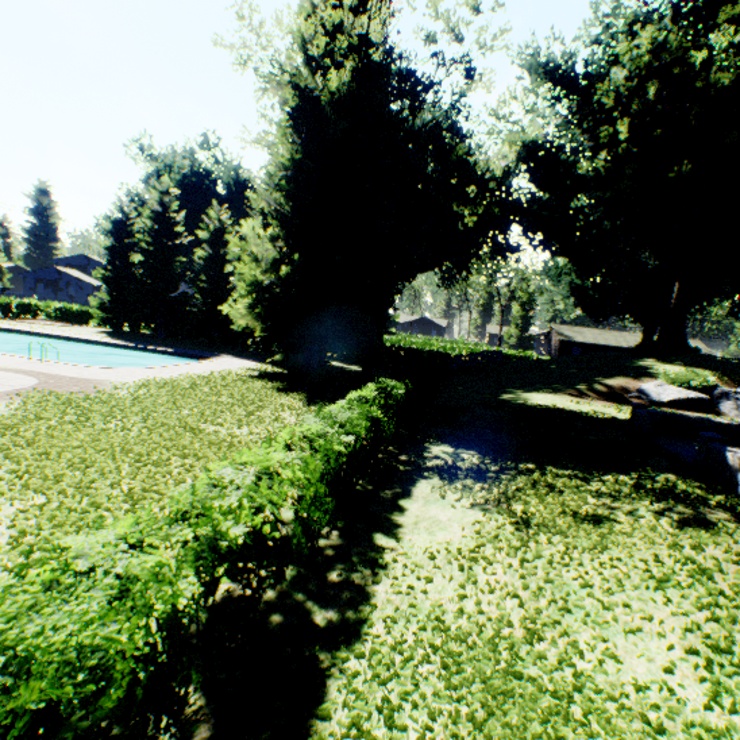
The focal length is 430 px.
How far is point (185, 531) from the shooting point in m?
4.11

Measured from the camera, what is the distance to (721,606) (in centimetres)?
487

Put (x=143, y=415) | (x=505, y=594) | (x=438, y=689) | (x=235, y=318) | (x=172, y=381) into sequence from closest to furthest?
(x=438, y=689) → (x=505, y=594) → (x=143, y=415) → (x=172, y=381) → (x=235, y=318)

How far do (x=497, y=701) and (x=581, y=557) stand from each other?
3510mm

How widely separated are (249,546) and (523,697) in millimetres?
3133

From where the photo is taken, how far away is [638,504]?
8.70 metres

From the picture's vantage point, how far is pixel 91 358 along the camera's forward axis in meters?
33.8

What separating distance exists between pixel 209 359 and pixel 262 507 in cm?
2633

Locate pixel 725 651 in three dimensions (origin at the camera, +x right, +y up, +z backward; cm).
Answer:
(382, -303, -428)

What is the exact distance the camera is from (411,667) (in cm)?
444

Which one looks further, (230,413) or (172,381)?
(172,381)

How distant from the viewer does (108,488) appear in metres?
8.72

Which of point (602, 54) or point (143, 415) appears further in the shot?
point (602, 54)

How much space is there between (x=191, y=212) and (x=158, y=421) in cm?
5156

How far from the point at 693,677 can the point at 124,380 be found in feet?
69.7

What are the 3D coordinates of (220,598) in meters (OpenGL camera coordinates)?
(-1.95, -3.03, -5.62)

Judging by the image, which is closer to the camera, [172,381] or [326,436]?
[326,436]

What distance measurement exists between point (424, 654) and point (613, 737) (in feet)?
6.09

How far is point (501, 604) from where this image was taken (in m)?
5.47

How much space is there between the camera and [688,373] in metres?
25.9

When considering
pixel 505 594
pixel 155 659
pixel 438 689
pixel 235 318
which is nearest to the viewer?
pixel 155 659

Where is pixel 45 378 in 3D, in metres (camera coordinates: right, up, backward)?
(-13.16, -0.44, -18.27)

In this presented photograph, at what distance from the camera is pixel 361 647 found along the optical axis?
4.73 meters
